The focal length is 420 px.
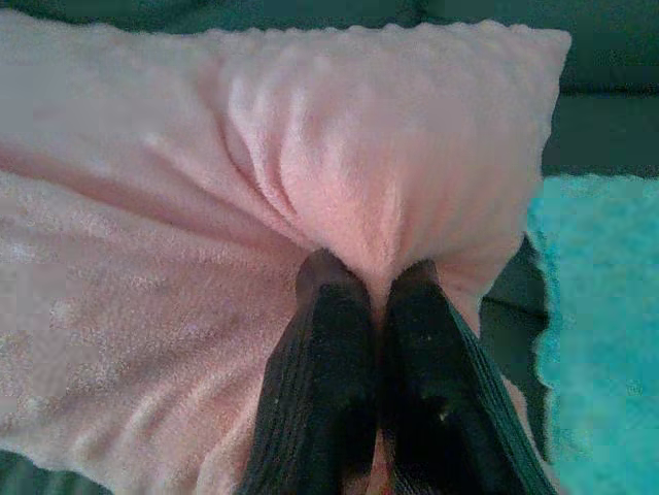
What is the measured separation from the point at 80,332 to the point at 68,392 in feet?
0.046

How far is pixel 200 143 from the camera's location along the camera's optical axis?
119 mm

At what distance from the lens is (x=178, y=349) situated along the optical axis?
98 millimetres

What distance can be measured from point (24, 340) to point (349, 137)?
3.52 inches

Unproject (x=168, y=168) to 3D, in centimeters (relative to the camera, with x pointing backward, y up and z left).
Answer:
(-11.7, 2.1, 4.6)

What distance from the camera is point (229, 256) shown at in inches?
4.23

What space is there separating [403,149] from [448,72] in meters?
0.046

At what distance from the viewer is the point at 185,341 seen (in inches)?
3.88

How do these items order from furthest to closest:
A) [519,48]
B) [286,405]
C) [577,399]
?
[577,399]
[519,48]
[286,405]

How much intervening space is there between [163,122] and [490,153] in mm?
94

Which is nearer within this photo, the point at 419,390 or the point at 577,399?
the point at 419,390

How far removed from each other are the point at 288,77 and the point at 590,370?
0.240 m

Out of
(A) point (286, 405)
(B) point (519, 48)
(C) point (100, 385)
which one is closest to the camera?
(A) point (286, 405)

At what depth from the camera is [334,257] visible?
0.277ft

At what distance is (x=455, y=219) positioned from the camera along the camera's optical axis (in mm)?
94

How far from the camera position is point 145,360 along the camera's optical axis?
3.82 inches

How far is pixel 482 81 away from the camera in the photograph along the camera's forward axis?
12.1 cm

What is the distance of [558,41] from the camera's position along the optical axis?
169 millimetres

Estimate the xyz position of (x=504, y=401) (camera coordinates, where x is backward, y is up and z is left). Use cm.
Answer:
(-6.0, -2.3, -2.5)

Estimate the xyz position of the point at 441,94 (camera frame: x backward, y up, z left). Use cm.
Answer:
(-10.6, 3.8, -2.9)

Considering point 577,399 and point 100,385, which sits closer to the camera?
point 100,385

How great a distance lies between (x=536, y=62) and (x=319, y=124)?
101mm
